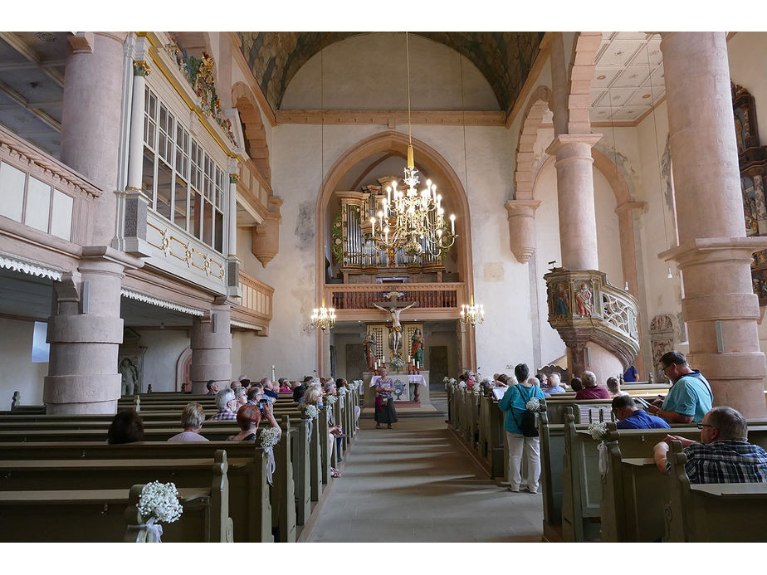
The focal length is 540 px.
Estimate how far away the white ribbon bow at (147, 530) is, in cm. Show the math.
Edges: (127, 532), (163, 532)
Physical size: about 14.3 cm
Size in pixels = 163 - 127 = 36 px
Distance from the camera = focal length * physical size / size in pixels = 540 * 14.3 / 36 = 214.5 cm
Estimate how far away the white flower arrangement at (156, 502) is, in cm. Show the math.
Edges: (136, 505), (182, 506)
Physical size: about 18.7 cm
Size in pixels = sqrt((182 - 136)^2 + (506 - 505)^2) = 46 px
Distance from the camera = focal length * physical size / size in pixels = 540 * 18.7 / 46 = 219.5 cm
